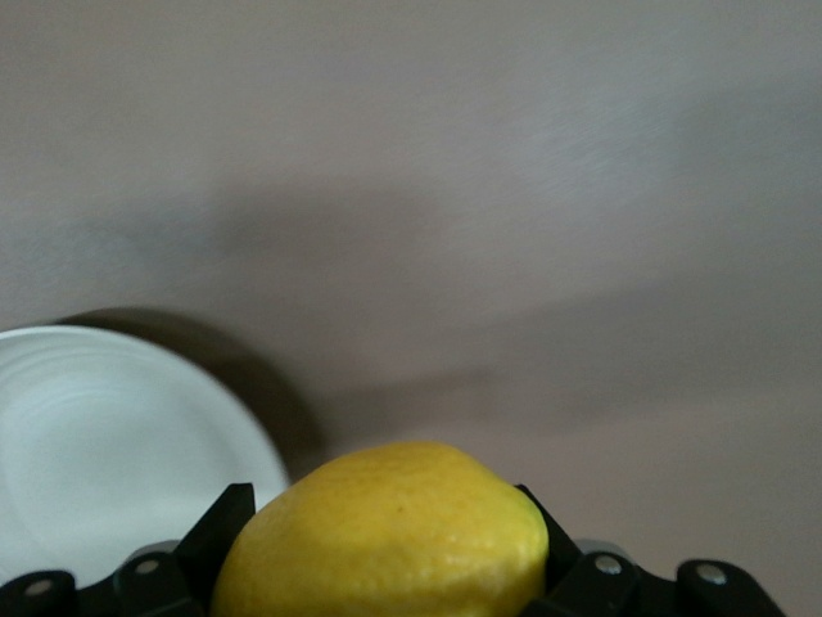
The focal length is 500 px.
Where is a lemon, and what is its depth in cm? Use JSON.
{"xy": [406, 530], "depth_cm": 10.7}
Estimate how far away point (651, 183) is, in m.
0.224
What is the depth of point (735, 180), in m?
0.225
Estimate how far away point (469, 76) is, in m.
0.214
